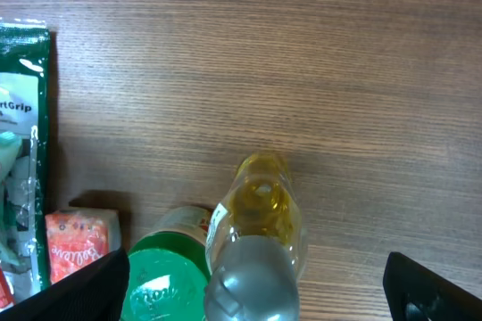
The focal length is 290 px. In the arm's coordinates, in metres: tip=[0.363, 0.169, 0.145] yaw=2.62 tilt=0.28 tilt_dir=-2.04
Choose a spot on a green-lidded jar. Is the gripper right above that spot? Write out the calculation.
Green-lidded jar: at (168, 266)
Spot straight below the gripper: (255, 265)
Gap right in the image: about -0.055 m
Gap up in the image: about -0.041 m
Image right, in the arm's axes = (cos(yaw), sin(yaw)) = (cos(2.62), sin(2.62)) = (-0.867, 0.498)
Image up, in the arm's axes = (-sin(yaw), cos(yaw)) = (-0.498, -0.867)
Move = gap right * image right + gap up * image up = -0.055 * (-0.867, 0.498) + (-0.041) * (-0.498, -0.867) = (0.068, 0.008) m
Target = tip + move = (0.363, 0.169) + (0.068, 0.008) = (0.431, 0.177) m
Distance to move = sqrt(0.068^2 + 0.008^2) = 0.068 m
Lined up (within 0.02 m)? 0.068 >= 0.02, so no
